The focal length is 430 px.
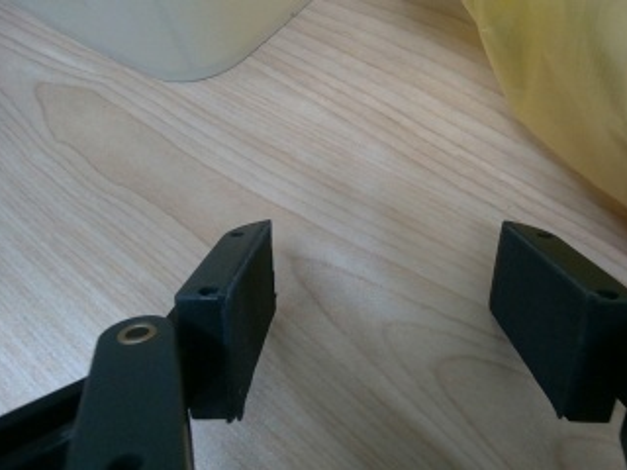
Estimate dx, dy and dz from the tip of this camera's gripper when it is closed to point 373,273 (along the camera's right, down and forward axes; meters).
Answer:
(0.000, 0.004, 0.002)

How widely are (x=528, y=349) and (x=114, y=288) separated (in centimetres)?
10.6

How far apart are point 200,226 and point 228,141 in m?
0.032

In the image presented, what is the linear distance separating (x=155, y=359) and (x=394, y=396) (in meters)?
0.059

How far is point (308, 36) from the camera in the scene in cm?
16.2

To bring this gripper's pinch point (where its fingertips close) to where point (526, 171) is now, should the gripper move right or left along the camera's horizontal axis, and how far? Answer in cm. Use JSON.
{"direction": "right", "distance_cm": 4.6}

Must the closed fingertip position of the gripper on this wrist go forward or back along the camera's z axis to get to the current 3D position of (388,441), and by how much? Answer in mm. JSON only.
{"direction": "back", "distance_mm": 17}

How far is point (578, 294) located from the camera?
0.212 feet

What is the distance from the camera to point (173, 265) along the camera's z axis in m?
0.124

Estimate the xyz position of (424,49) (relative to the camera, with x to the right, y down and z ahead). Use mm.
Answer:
(40, -67, 151)

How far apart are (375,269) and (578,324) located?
5.6 cm

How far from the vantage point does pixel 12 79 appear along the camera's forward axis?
173mm

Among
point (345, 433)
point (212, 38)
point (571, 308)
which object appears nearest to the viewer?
point (571, 308)

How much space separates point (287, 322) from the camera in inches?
4.36

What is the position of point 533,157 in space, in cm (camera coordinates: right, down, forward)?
(6.6, -2.3, 12.3)

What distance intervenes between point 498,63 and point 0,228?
158 mm

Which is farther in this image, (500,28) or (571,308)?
(500,28)

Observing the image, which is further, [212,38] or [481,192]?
[212,38]

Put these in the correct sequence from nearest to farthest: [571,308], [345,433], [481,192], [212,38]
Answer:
[571,308], [345,433], [481,192], [212,38]

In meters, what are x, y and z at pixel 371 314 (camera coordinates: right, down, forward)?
(0.015, 0.020, 0.108)

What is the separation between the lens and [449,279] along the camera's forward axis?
0.110m

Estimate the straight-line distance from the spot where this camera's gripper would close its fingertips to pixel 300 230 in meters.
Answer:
0.024

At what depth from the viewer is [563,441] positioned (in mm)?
89

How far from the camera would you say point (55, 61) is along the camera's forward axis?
0.175 meters

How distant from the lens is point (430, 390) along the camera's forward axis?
9.8 cm

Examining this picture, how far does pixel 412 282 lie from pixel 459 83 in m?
0.075
